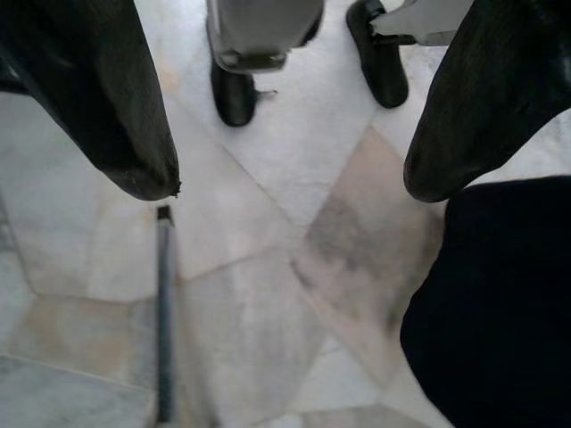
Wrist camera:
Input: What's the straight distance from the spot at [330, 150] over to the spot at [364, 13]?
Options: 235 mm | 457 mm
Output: 235 mm
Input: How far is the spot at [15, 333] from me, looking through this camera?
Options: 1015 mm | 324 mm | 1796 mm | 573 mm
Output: 573 mm
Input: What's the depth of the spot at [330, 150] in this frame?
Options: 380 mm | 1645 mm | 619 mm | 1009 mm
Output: 619 mm
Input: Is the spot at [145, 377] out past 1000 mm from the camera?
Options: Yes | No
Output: No
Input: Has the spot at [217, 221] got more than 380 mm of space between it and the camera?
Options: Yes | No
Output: Yes
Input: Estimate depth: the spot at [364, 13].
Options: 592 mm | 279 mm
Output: 592 mm
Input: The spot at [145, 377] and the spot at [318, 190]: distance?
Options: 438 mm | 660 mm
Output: 438 mm
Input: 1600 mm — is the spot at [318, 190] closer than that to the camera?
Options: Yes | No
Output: Yes
